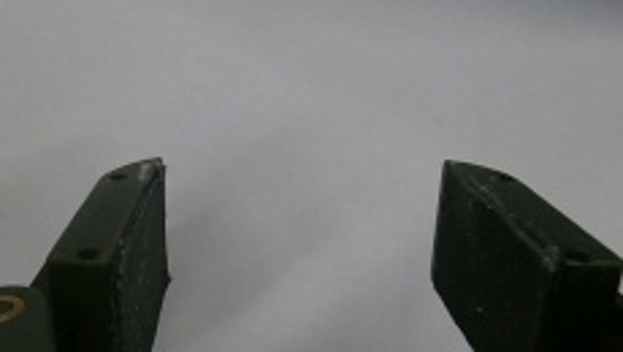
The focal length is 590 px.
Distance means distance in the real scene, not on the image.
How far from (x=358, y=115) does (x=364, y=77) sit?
0.012 m

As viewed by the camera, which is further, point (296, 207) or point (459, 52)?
point (459, 52)

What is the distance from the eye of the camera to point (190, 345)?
0.121 meters

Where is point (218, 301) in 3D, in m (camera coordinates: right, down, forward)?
(-0.021, 0.028, 0.127)

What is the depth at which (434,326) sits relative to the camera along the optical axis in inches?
5.60

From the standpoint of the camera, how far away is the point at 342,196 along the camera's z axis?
146 millimetres

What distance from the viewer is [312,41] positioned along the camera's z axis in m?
0.159

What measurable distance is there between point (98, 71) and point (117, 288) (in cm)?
8.1

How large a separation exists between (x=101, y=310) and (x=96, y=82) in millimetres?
80

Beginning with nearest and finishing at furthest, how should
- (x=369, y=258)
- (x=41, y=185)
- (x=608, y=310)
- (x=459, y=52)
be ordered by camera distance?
(x=608, y=310), (x=41, y=185), (x=369, y=258), (x=459, y=52)

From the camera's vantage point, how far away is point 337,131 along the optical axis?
15.2 cm

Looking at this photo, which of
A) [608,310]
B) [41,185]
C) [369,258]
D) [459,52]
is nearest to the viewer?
[608,310]

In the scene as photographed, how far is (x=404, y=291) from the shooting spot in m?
0.143

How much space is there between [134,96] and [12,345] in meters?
0.087

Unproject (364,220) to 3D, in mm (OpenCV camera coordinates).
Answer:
(12, 11, 146)

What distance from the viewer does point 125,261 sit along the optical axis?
74 millimetres

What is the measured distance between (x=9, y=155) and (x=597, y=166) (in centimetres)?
15.6

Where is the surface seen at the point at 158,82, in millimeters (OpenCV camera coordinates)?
(-37, -23, 140)

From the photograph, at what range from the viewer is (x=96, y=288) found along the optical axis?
0.223 feet

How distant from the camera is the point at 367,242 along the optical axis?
0.472 feet

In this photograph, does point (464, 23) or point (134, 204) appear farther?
point (464, 23)

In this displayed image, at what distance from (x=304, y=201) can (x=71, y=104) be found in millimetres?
59

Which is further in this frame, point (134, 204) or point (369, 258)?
point (369, 258)
